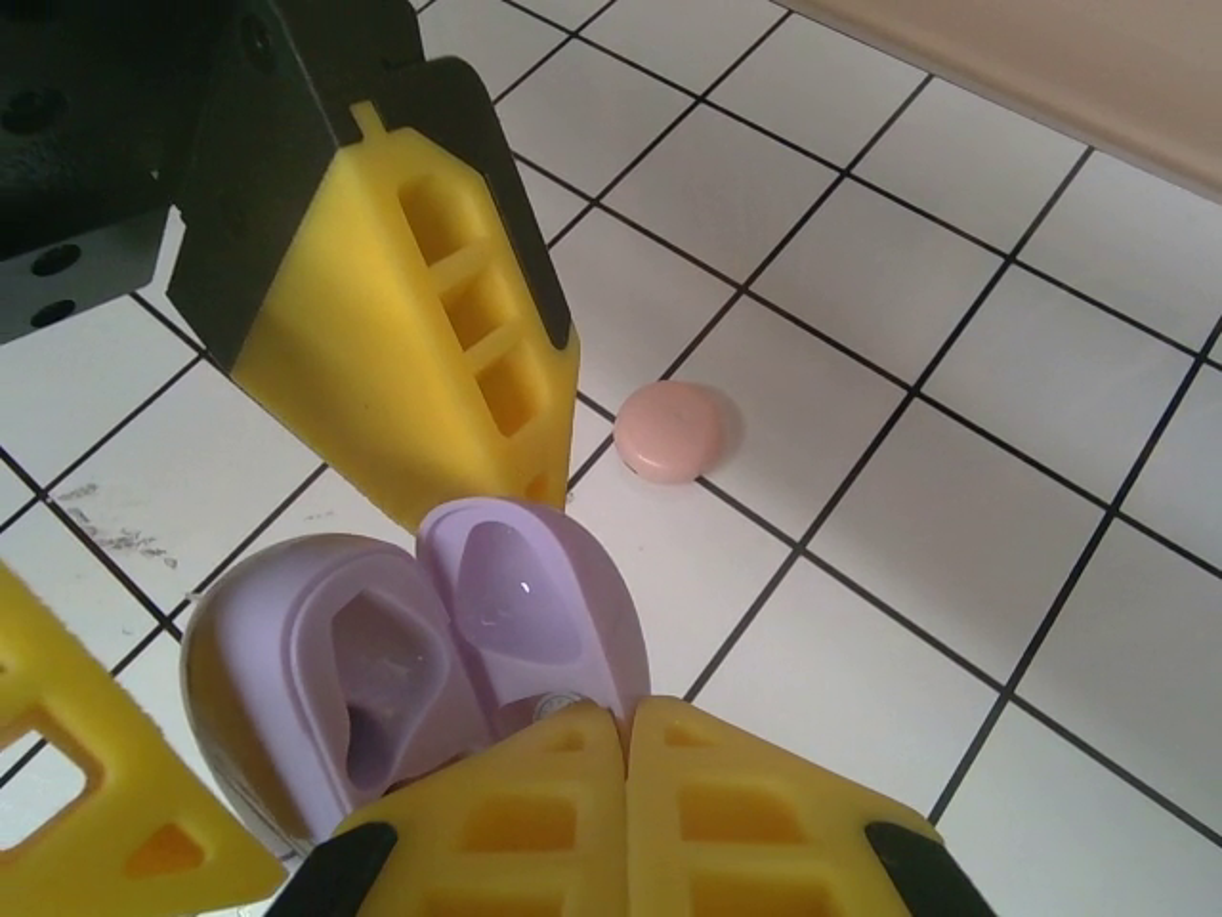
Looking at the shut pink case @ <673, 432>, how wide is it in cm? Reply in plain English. Edge to edge, the shut pink case @ <673, 432> spans 5.0 cm.
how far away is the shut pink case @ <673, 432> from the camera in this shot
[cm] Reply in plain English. From where the picture was taken, the shut pink case @ <673, 432> is about 33.8 cm away.
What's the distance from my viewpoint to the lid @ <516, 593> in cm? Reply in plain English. The lid @ <516, 593> appears at a camera distance of 8.6 cm.
